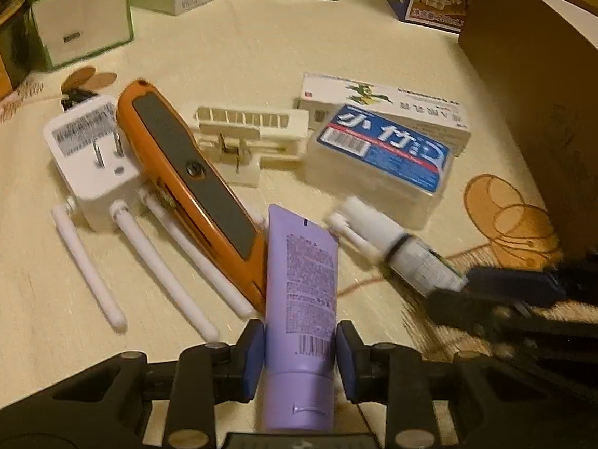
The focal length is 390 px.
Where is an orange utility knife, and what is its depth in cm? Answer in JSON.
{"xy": [188, 185], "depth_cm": 18.4}
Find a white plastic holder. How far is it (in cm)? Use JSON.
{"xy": [250, 138], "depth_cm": 22.4}
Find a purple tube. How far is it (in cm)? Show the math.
Position in the image: (301, 299)
Edges: (264, 318), (336, 321)
Apparent size = sqrt((336 - 264)^2 + (321 - 318)^2) = 72 px
True size ≈ 2.9 cm
Depth = focal length * true size / apparent size = 390 * 2.9 / 72 = 15.7 cm
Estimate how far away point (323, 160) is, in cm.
22.3
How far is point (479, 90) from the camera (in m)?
0.342
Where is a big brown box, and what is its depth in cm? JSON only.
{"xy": [582, 123], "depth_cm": 20.5}
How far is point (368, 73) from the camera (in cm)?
33.2
